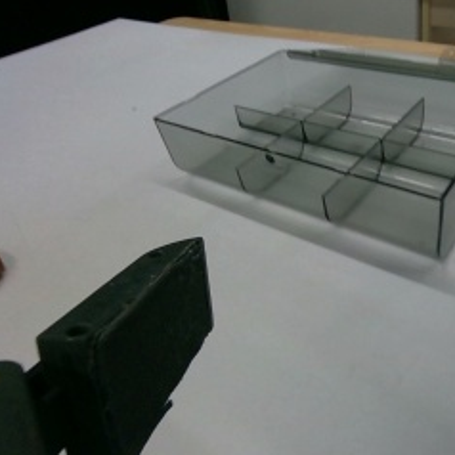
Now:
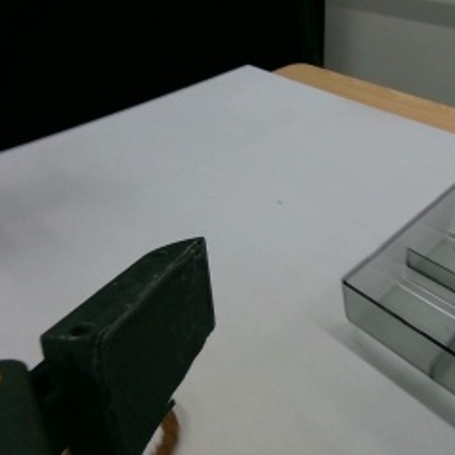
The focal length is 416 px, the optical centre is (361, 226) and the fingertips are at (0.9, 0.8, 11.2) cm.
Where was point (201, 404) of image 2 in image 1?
[32, 251]
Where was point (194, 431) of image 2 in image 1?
[20, 268]
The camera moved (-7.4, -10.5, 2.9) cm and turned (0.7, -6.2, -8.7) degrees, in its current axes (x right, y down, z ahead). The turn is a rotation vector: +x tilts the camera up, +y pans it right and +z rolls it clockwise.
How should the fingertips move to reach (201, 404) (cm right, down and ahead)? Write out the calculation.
In image 1: (32, 251)
Lens distortion: small
Without the rotation = (32, 251) rotated by (-0.7, 6.2, 8.7) degrees = (99, 211)
Parallax in y = 211 - 404 = -193 px
Pixels from centre = 211 - 226 = -15 px
Depth = (focal length * move down - pixels from centre * move ahead) / parallax = (416 * (-10.5) - (-15) * 2.9) / (-193) = (-4368 - (-43.5)) / (-193) = -4324.5 / (-193) = 22.4 cm
Right of the camera = (x - centre x) * depth / focal length = (201 - 361) * 22.4 / 416 = -8.6 cm
Down from the camera = (y - centre y) * depth / focal length = (404 - 226) * 22.4 / 416 = 9.6 cm
Offset = (right, down, depth) - fingertips = (-8.6, 9.6, 22.4) - (0.9, 0.8, 11.2) = (-9.5, 8.8, 11.2) cm
Is that point where the fingertips would close? no
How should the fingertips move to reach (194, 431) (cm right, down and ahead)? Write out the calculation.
In image 1: (20, 268)
Lens distortion: small
Without the rotation = (20, 268) rotated by (-0.7, 6.2, 8.7) degrees = (87, 225)
Parallax in y = 225 - 431 = -206 px
Pixels from centre = 225 - 226 = -1 px
Depth = (focal length * move down - pixels from centre * move ahead) / parallax = (416 * (-10.5) - (-1) * 2.9) / (-206) = (-4368 - (-2.9)) / (-206) = -4365.1 / (-206) = 21.2 cm
Right of the camera = (x - centre x) * depth / focal length = (194 - 361) * 21.2 / 416 = -8.5 cm
Down from the camera = (y - centre y) * depth / focal length = (431 - 226) * 21.2 / 416 = 10.4 cm
Offset = (right, down, depth) - fingertips = (-8.5, 10.4, 21.2) - (0.9, 0.8, 11.2) = (-9.4, 9.6, 10.0) cm
Is that point where the fingertips would close? no
